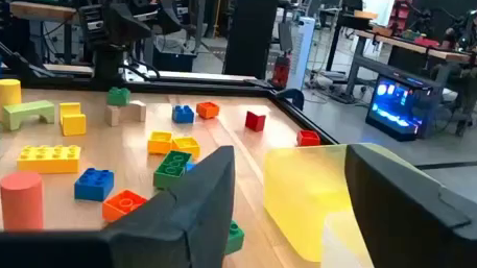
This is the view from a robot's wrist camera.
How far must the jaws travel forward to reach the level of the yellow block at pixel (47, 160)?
23.2 centimetres

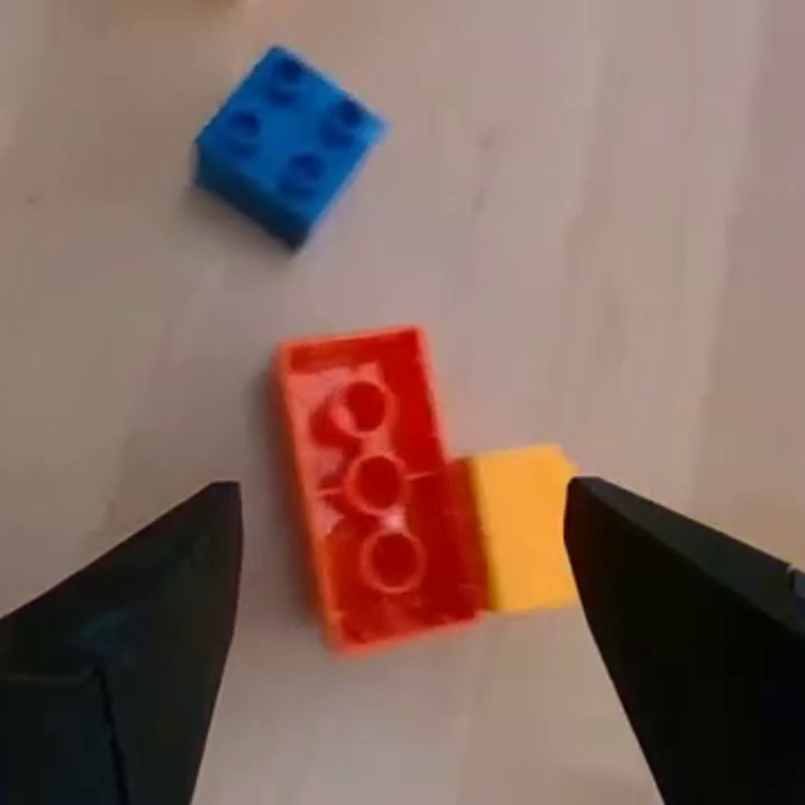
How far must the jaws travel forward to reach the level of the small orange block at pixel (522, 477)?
3.6 centimetres

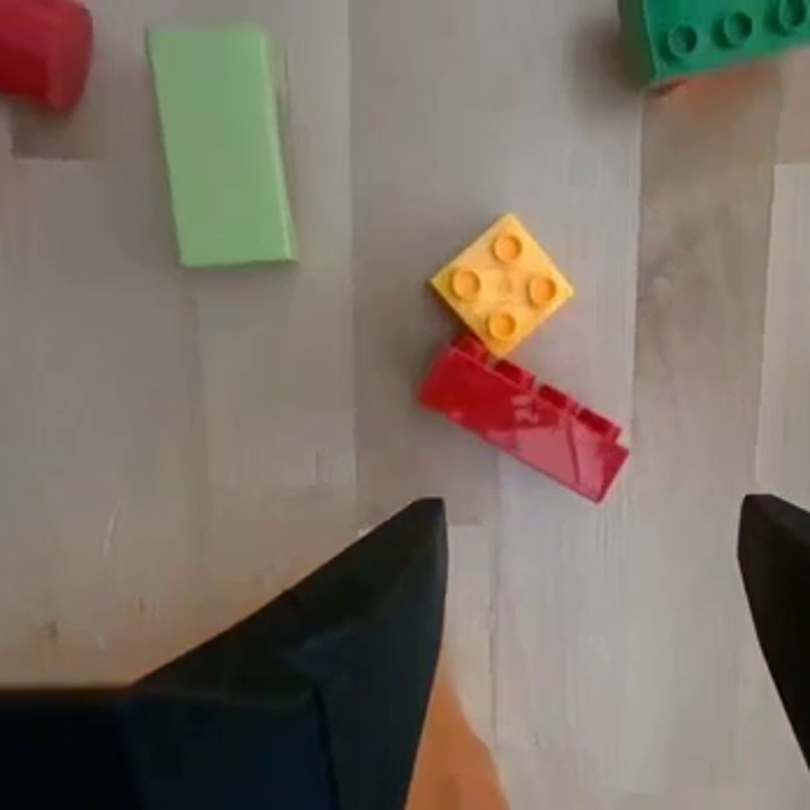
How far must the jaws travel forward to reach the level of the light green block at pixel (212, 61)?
12.0 centimetres

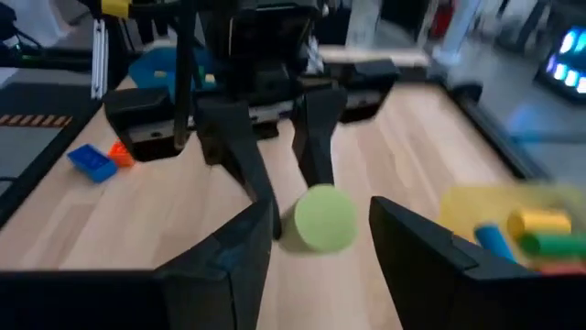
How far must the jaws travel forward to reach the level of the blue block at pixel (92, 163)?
28.7 centimetres

